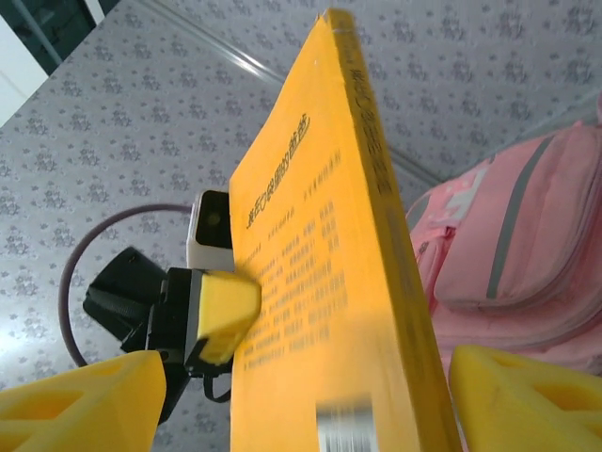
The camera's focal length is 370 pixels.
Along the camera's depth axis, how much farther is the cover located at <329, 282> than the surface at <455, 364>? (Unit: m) Around 0.045 m deeper.
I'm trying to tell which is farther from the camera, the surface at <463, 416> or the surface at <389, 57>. The farther one is the surface at <389, 57>.
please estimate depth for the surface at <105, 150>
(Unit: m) That's 0.826 m.
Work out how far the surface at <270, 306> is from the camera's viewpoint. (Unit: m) Somewhere near 0.178 m.
